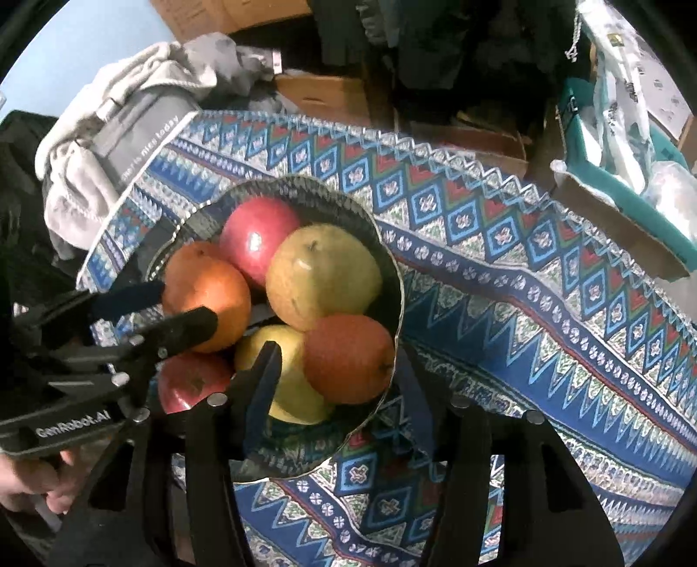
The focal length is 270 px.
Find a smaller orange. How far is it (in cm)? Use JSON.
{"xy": [349, 351], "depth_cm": 11.7}
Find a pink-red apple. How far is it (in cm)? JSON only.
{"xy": [257, 227], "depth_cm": 17.9}
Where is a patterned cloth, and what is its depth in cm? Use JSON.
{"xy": [526, 308], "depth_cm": 14.1}
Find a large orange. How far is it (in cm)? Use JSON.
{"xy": [197, 278], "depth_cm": 15.2}
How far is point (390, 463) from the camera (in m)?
0.141
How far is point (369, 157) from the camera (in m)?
0.237
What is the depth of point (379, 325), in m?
0.128
